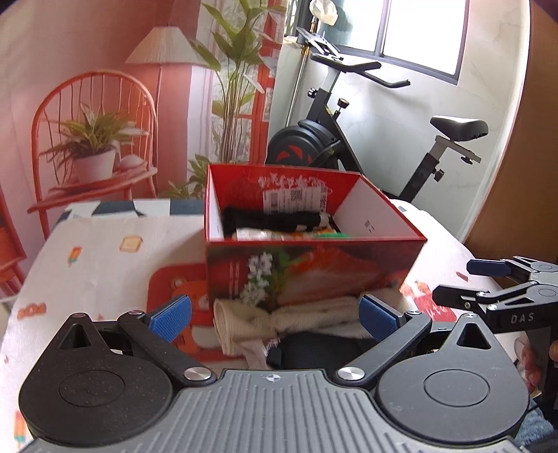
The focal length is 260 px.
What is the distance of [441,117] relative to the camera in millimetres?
758

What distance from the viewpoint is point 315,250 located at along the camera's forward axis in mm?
295

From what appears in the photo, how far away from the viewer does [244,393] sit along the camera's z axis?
5.3cm

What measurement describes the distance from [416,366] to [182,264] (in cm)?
39.8

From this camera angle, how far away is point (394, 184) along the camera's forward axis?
1.26 meters

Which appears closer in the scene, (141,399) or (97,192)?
(141,399)

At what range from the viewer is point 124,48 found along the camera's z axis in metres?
0.49

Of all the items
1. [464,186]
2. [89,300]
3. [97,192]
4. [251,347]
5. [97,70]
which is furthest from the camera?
[464,186]

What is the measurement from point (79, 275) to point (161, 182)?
0.57 meters

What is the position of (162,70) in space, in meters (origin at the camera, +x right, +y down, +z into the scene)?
(-0.338, -0.496, 0.617)

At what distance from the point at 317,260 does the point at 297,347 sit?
0.10m

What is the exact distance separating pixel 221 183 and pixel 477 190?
118.4 cm

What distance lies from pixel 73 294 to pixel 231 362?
265 mm

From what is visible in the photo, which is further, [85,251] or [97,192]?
[97,192]

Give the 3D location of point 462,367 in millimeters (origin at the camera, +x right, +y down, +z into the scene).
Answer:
(53, 37, 52)

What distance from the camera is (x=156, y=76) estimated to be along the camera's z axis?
61.5cm

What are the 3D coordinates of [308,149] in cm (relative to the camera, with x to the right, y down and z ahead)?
(16.9, -42.7, 124.3)

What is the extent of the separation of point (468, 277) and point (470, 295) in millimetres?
425

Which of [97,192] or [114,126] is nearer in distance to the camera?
[114,126]

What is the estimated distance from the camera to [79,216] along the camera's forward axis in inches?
18.24

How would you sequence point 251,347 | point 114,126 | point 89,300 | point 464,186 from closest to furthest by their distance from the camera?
point 251,347, point 89,300, point 114,126, point 464,186

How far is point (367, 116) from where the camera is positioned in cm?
124.2

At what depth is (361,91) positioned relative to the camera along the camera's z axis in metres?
1.21
